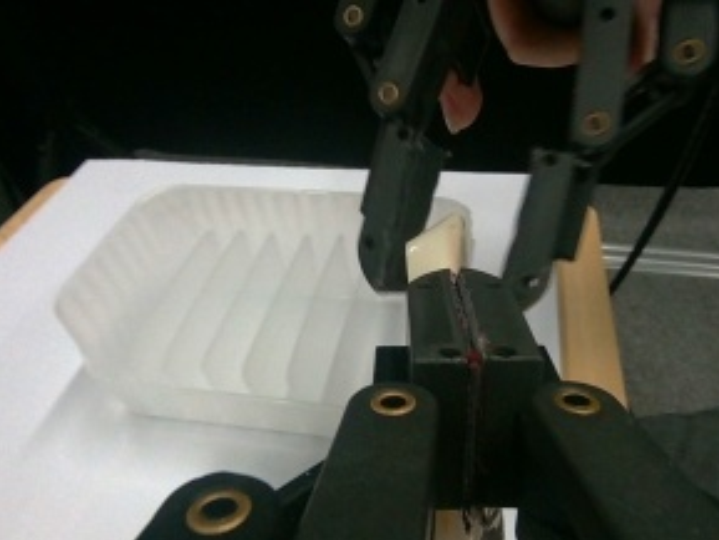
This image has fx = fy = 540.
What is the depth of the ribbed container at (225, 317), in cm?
37.6
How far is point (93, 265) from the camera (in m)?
0.339
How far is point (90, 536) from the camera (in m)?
0.301
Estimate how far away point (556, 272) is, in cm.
45.3
